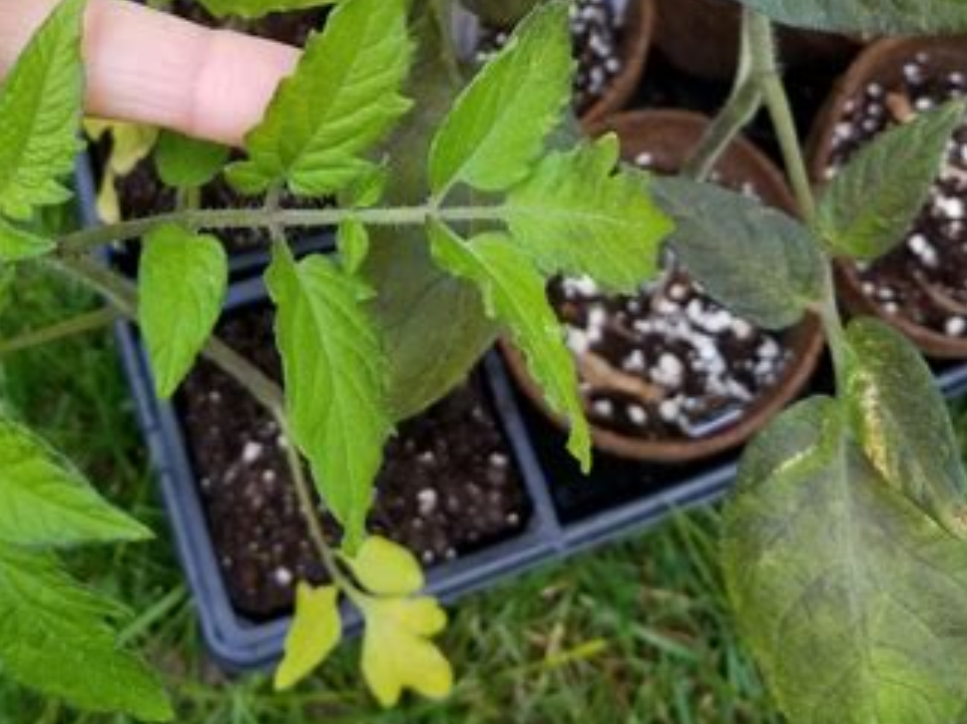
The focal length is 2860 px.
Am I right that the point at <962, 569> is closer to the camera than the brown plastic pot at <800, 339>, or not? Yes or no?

yes

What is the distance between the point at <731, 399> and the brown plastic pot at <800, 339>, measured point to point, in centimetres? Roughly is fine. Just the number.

2

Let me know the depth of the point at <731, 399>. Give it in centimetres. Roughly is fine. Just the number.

64

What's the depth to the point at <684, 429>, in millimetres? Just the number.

635

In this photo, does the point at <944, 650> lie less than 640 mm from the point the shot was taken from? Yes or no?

yes

